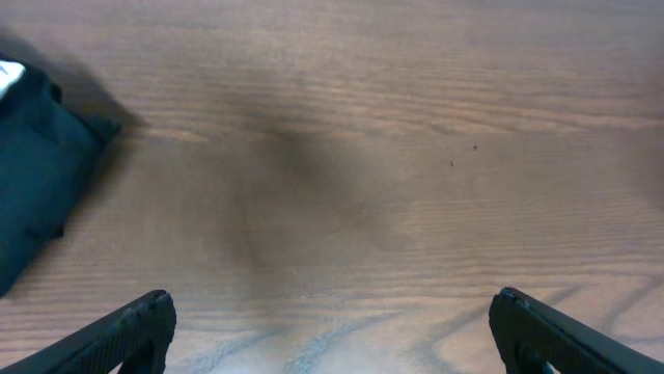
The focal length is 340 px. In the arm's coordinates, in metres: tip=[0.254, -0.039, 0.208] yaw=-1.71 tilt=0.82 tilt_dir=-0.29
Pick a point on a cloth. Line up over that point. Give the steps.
Cloth: pixel (54, 141)
Spot straight below the gripper: (292, 309)
Gap right in the image ~ -0.170 m
Gap up in the image ~ 0.103 m
Image right, in the arm's axes = (cos(yaw), sin(yaw)) = (cos(-1.71), sin(-1.71)) = (-0.139, -0.990)
Image up, in the arm's axes = (-sin(yaw), cos(yaw)) = (0.990, -0.139)
Move = gap right * image right + gap up * image up = -0.170 * (-0.139, -0.990) + 0.103 * (0.990, -0.139) = (0.126, 0.154) m
Target = tip + move = (0.254, -0.039) + (0.126, 0.154) = (0.380, 0.115) m
Distance to move = sqrt(0.126**2 + 0.154**2) = 0.199 m
Lined up before moving (within 0.02 m)? 0.199 >= 0.02, so no
